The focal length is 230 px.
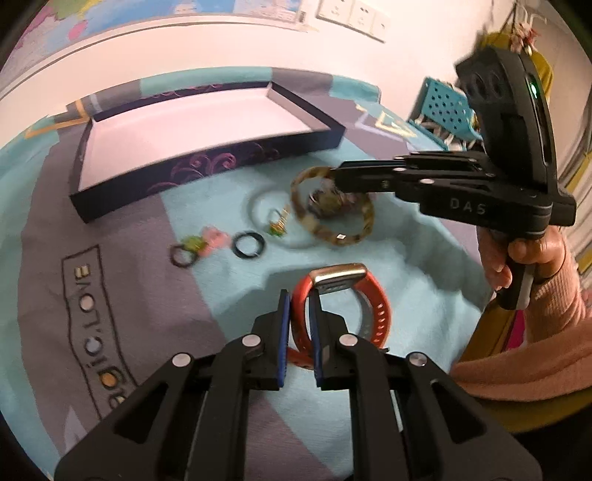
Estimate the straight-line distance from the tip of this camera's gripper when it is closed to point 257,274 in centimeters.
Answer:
3.1

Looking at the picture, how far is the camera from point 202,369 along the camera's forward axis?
0.07 meters

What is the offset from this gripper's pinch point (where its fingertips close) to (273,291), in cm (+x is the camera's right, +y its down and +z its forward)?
(-1.5, -0.1, 1.0)

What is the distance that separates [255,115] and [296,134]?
0.11 meters

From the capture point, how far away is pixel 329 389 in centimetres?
6.6

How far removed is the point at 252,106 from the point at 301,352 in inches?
13.18

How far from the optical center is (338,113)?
0.36 m

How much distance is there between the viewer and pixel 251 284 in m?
0.14

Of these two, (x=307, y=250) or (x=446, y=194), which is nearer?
(x=446, y=194)

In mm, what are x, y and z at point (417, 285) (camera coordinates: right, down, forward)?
(100, 39, 169)

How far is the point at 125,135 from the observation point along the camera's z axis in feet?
0.65

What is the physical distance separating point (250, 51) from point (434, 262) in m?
0.46

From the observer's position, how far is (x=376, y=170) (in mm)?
142

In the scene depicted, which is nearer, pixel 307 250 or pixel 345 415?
pixel 345 415

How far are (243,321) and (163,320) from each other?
0.05 m

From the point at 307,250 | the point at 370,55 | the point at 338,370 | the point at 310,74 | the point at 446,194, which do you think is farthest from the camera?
the point at 370,55

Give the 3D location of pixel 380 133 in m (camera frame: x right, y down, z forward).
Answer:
(0.147, -0.188, 0.355)

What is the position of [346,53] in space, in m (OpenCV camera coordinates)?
(0.121, -0.461, 0.419)

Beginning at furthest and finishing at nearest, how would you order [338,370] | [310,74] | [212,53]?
[310,74]
[212,53]
[338,370]

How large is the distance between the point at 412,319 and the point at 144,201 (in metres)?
0.23

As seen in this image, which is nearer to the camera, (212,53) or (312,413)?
(312,413)

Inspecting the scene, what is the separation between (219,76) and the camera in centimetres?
31.6

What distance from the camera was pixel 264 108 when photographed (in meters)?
0.30

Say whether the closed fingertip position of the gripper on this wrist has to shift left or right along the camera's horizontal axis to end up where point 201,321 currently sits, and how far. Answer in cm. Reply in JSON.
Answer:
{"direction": "left", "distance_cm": 5.5}

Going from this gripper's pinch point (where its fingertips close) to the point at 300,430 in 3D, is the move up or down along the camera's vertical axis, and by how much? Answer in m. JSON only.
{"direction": "down", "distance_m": 0.069}

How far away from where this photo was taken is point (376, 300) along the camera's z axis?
13.8 cm

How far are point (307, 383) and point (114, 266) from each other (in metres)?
0.14
